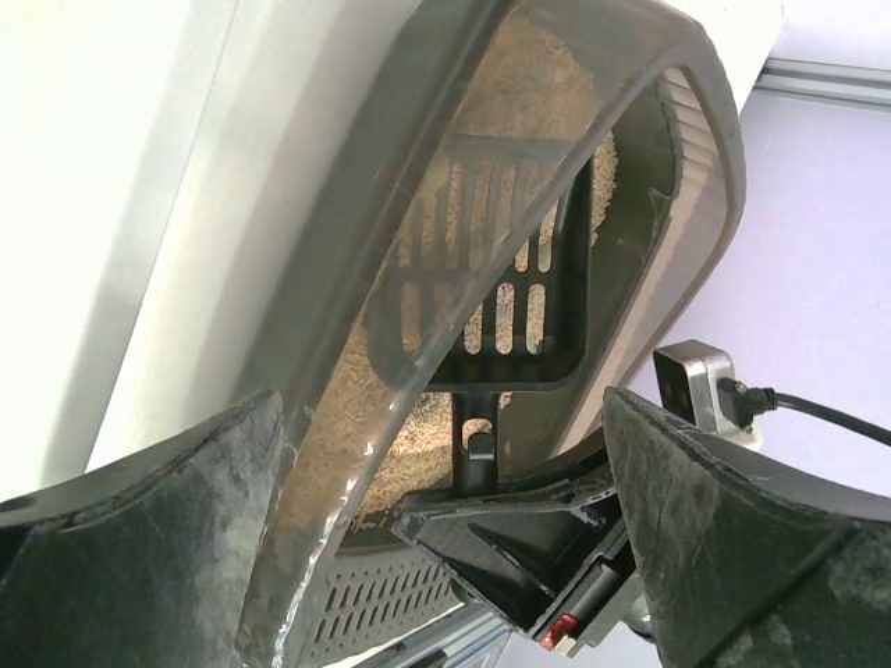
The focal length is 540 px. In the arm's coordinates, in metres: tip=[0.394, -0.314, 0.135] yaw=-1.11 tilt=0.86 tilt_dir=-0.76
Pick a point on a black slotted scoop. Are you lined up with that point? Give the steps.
Black slotted scoop: pixel (524, 340)
Spot straight below the gripper: (226, 269)
Offset right in the picture ~ 0.089 m
Offset up in the picture ~ -0.042 m
Picture right, in the arm's axes = (cos(yaw), sin(yaw)) = (cos(-1.11), sin(-1.11)) = (0.445, -0.896)
Picture up, in the arm's axes = (-sin(yaw), cos(yaw)) = (0.896, 0.445)
Move = offset right * picture right + offset up * picture up = 0.089 * (0.445, -0.896) + (-0.042) * (0.896, 0.445) = (0.002, -0.098) m
Goal = tip + move = (0.394, -0.314) + (0.002, -0.098) = (0.396, -0.412) m
Length of the move = sqrt(0.002**2 + (-0.098)**2) = 0.098 m
Lined up (within 0.02 m)? 0.098 >= 0.02, so no
